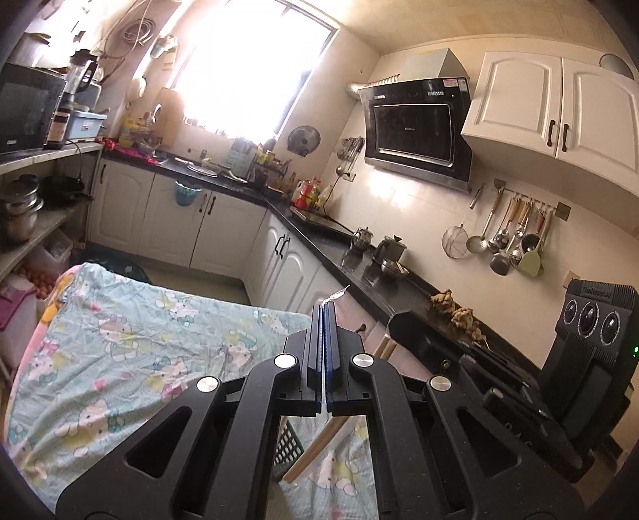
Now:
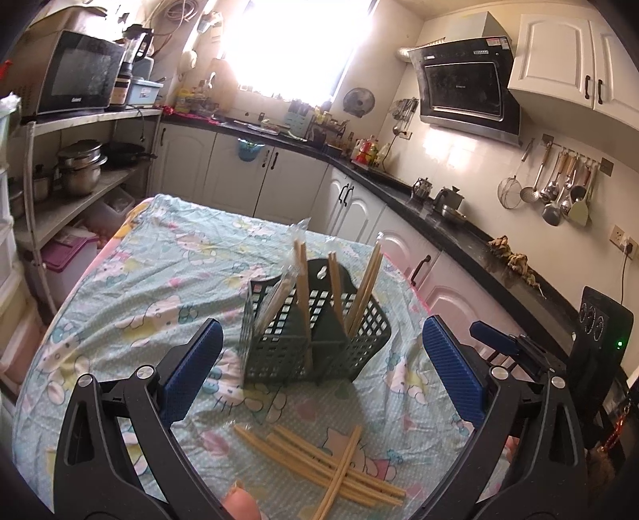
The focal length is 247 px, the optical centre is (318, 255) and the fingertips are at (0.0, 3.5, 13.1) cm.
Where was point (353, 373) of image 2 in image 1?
[278, 475]
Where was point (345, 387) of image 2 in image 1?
[271, 488]
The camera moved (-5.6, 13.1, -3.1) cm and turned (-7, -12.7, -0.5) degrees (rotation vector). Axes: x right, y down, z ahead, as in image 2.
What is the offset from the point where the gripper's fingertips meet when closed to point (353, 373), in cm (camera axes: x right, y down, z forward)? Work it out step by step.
Same point in image 1: (278, 475)
Lens distortion: too large to triangulate
Depth ≈ 33.6 cm
Right of the camera ≈ 5.1 cm
Down from the camera ≈ 17.6 cm
Offset = (right, down, depth) − fingertips = (5.1, 17.6, 33.6) − (0.0, 3.5, 13.1) = (5.1, 14.1, 20.5) cm
Is that point where the fingertips would close? no
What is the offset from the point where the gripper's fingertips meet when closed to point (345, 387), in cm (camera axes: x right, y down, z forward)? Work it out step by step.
Same point in image 1: (271, 488)
Lens distortion: too large to triangulate
Depth ≈ 32.6 cm
Right of the camera ≈ 3.9 cm
Down from the camera ≈ 19.5 cm
Offset = (right, down, depth) − fingertips = (3.9, 19.5, 32.6) − (0.0, 3.5, 13.1) = (3.9, 16.0, 19.5) cm
Is that point where the fingertips would close? no
